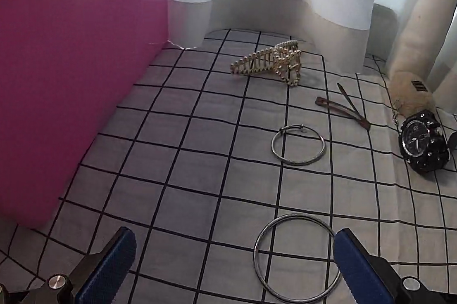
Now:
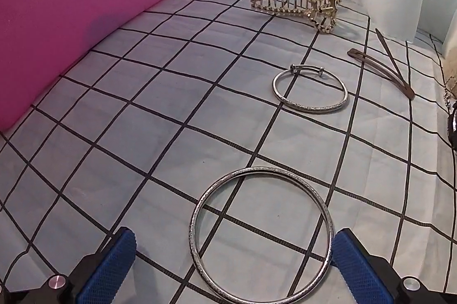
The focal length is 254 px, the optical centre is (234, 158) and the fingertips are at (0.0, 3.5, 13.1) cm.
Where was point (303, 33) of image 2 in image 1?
[277, 90]
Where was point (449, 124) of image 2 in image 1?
[400, 142]
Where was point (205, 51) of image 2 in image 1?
[209, 125]
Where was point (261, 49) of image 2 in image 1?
[251, 115]
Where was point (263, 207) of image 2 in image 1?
[293, 240]
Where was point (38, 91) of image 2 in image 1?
[62, 184]
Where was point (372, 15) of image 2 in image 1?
[325, 54]
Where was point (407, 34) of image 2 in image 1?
[356, 67]
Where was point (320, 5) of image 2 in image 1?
[289, 65]
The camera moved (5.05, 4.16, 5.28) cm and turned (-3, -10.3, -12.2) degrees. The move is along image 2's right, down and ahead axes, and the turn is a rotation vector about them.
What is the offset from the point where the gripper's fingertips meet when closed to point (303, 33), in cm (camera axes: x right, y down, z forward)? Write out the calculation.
In image 1: (277, 90)
Lens distortion: too large to triangulate
Depth by eye ≈ 20.5 cm
Right of the camera ≈ 6.3 cm
Down from the camera ≈ -11.4 cm
Offset = (right, down, depth) − fingertips = (6.3, -11.4, 20.5) − (0.0, 3.5, 13.1) = (6.3, -14.9, 7.4) cm
Would closing now pinch that exact spot? no
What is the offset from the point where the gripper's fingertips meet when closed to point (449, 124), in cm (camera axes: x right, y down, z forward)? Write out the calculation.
In image 1: (400, 142)
Lens distortion: too large to triangulate
Depth by eye ≈ 14.6 cm
Right of the camera ≈ 17.1 cm
Down from the camera ≈ -2.7 cm
Offset = (right, down, depth) − fingertips = (17.1, -2.7, 14.6) − (0.0, 3.5, 13.1) = (17.1, -6.2, 1.5) cm
Would closing now pinch that exact spot? no
